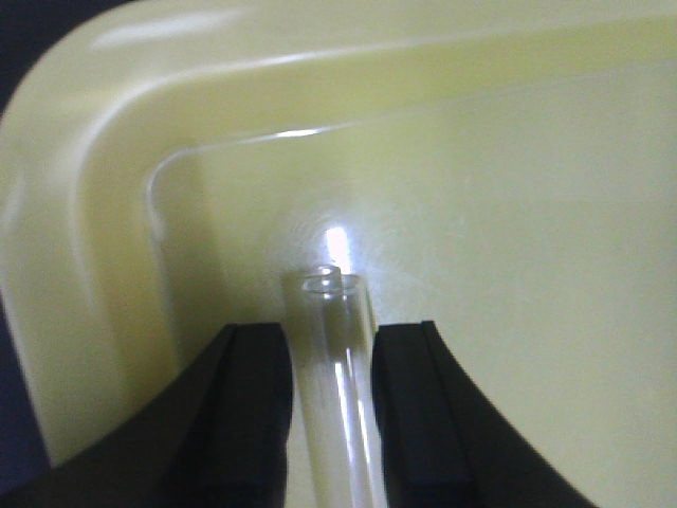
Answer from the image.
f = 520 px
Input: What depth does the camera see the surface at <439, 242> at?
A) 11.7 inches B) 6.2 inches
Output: B) 6.2 inches
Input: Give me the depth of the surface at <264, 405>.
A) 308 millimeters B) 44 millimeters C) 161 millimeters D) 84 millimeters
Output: D) 84 millimeters
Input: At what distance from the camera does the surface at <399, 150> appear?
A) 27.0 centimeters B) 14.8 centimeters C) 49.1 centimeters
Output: B) 14.8 centimeters
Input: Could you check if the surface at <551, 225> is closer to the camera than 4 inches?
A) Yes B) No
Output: B) No
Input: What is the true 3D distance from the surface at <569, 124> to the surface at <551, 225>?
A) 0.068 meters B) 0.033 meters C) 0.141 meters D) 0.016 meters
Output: B) 0.033 meters
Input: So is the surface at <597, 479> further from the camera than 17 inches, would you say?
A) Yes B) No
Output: B) No
